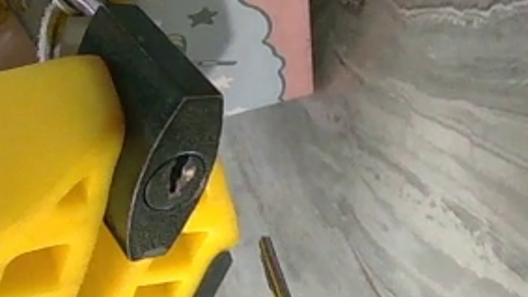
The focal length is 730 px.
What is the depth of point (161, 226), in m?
0.121
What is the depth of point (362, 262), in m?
0.195
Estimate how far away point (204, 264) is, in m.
0.142
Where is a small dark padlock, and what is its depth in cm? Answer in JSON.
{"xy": [159, 126], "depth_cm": 10.7}
